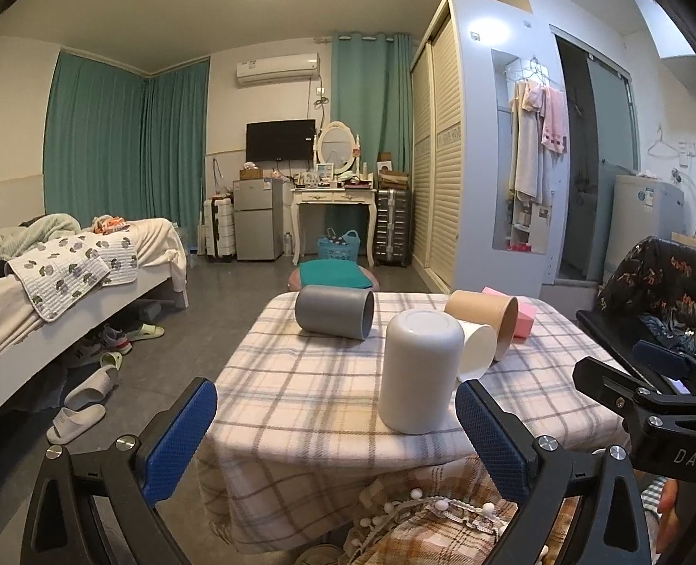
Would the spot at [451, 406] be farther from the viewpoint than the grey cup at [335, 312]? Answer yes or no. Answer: No.
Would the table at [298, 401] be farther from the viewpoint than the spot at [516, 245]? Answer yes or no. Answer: No.
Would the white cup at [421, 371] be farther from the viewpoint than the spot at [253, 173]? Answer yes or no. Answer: No.
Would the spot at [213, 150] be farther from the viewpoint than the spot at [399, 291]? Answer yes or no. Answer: Yes.
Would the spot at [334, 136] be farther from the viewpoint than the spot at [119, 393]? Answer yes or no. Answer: Yes.
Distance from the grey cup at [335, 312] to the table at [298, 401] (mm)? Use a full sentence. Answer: A straight line from the table at [298, 401] to the grey cup at [335, 312] would be 139 mm long.
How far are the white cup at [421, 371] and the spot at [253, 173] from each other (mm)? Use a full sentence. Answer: The straight-line distance between the white cup at [421, 371] and the spot at [253, 173] is 2764 mm.
